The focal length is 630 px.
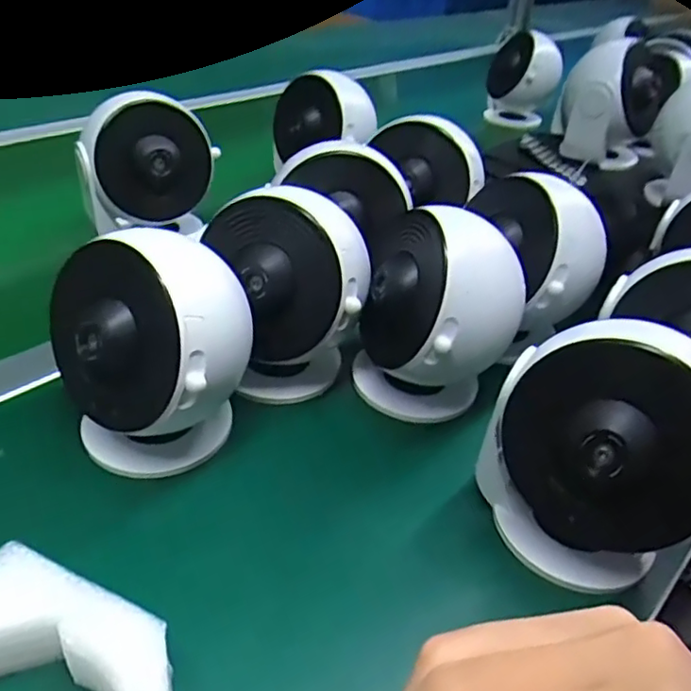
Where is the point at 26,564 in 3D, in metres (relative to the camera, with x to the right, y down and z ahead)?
(-0.132, 0.091, 0.260)

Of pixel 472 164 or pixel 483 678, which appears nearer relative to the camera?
pixel 483 678

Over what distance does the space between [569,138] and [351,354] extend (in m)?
0.418

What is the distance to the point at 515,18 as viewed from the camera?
1428mm

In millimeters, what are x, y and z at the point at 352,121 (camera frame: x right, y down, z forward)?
(7, -215, 601)

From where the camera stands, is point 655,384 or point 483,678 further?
point 655,384

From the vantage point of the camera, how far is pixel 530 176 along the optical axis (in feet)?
1.362

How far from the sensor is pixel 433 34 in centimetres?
163.1

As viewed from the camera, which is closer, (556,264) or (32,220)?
(556,264)

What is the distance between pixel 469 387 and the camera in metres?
0.421

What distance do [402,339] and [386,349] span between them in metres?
0.018

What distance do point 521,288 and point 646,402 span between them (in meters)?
0.118

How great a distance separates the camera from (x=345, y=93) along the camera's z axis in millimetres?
607

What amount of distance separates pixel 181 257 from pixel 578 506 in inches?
9.06

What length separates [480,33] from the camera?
1.524 m

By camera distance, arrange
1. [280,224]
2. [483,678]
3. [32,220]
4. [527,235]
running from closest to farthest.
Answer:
1. [483,678]
2. [280,224]
3. [527,235]
4. [32,220]

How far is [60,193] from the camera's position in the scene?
729 millimetres

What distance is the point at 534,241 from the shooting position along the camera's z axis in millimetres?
407

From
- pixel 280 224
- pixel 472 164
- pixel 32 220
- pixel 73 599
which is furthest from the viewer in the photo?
pixel 32 220

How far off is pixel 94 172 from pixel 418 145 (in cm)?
26.2

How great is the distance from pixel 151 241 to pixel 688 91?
1.696ft

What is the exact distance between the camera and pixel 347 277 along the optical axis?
0.358 m

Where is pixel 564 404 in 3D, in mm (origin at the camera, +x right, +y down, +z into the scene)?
(100, 27, 288)
